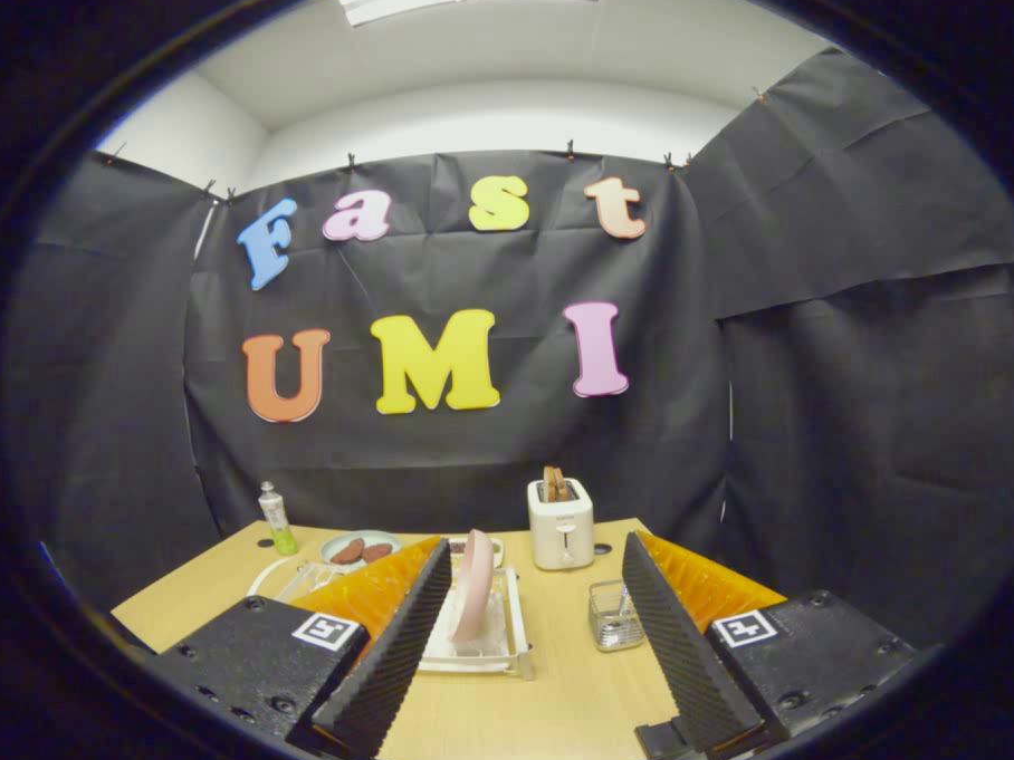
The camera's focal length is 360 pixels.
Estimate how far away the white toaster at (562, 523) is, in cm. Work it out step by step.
True span ≈ 12.4 cm
Edges: (530, 527), (593, 520)
Apparent span = √((593 - 530)² + (527 - 520)²) = 63 px
Distance = focal length × true span / apparent span = 360 × 12.4 / 63 = 70.9 cm
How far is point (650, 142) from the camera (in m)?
1.06
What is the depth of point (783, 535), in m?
0.74
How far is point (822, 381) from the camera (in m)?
0.64
